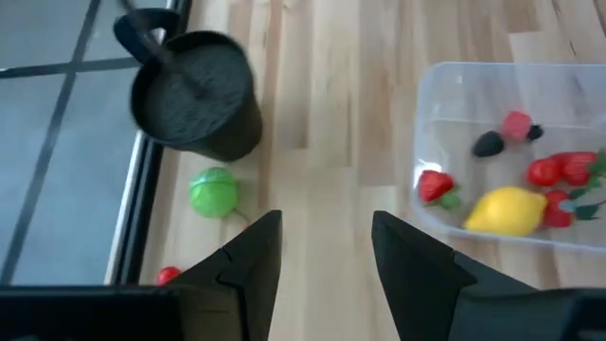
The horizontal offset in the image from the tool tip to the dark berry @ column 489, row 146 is 0.158 metres right.
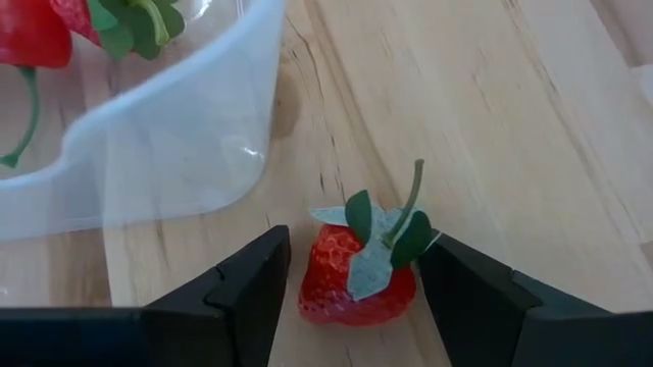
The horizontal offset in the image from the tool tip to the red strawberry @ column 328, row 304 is 0.010 metres left.
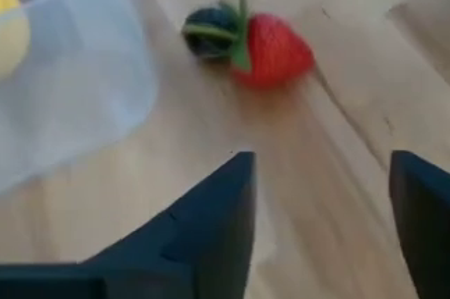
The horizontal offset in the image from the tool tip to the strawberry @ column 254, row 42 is 0.024 metres left.
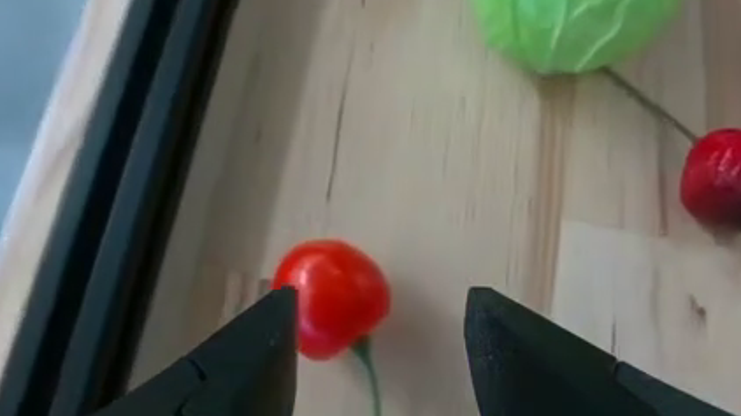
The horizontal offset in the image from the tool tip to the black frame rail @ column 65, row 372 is 0.067 metres left.
